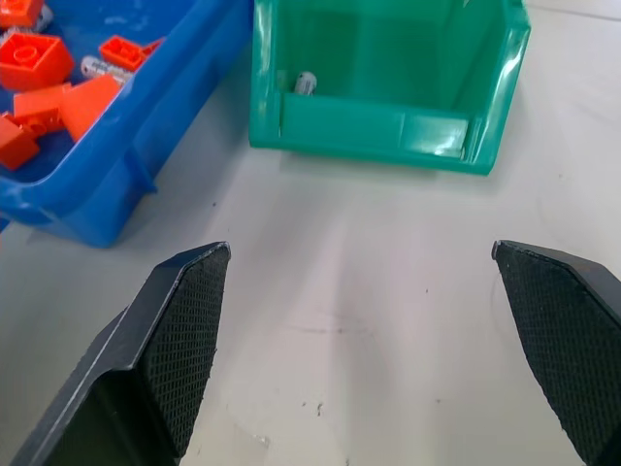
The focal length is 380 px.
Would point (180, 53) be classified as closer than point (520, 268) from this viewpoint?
No

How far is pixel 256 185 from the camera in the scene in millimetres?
199

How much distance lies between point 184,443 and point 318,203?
141mm

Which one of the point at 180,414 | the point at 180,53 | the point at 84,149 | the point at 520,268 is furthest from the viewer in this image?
the point at 180,53

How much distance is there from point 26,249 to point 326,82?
0.604 ft

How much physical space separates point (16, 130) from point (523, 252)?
23.4 centimetres

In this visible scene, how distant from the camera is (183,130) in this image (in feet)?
0.707

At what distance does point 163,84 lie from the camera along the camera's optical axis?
0.573ft

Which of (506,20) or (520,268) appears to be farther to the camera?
(506,20)

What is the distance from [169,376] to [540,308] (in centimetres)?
7.6

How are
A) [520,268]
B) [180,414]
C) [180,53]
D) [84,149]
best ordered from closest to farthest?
1. [180,414]
2. [520,268]
3. [84,149]
4. [180,53]

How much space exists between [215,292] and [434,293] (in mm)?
117

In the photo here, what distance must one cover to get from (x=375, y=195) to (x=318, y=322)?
0.072 metres

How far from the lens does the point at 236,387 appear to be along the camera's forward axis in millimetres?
154

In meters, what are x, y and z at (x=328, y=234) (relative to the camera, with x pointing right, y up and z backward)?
(0.011, -0.001, -0.188)

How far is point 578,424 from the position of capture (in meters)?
0.069

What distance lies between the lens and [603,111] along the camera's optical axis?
23.1 cm

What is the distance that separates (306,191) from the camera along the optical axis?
198mm

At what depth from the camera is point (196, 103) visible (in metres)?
0.218

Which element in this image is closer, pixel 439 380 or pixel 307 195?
pixel 439 380

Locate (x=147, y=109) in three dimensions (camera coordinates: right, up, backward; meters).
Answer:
(-0.071, 0.055, -0.168)

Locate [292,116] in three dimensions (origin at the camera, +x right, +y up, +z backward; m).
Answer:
(-0.007, 0.058, -0.193)

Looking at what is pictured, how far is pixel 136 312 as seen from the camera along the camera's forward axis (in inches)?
2.57
